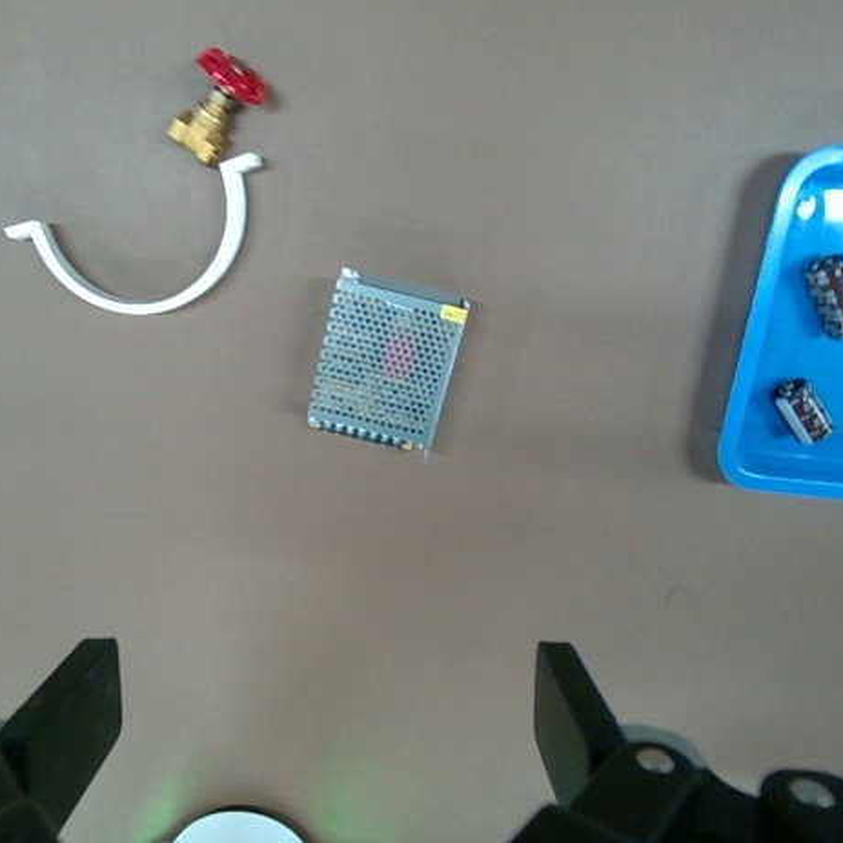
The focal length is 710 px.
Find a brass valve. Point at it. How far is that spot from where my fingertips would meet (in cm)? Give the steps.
Where the fingertips would meet: at (327, 680), depth ~ 16.4 cm
Brass valve: at (203, 128), depth ~ 50.7 cm
Ahead = object depth - fingertip depth = 50.7 - 16.4 = 34.3 cm
Right of the fingertips ~ -11.1 cm
Down from the fingertips ~ -26.8 cm
Distance = sqrt(ahead**2 + right**2 + down**2) = sqrt(34.3**2 + (-11.1)**2 + (-26.8)**2) = 44.9 cm
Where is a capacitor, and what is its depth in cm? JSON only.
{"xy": [842, 306], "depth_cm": 52.8}
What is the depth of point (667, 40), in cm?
51.0
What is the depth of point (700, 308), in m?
0.561
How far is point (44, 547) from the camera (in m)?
0.620
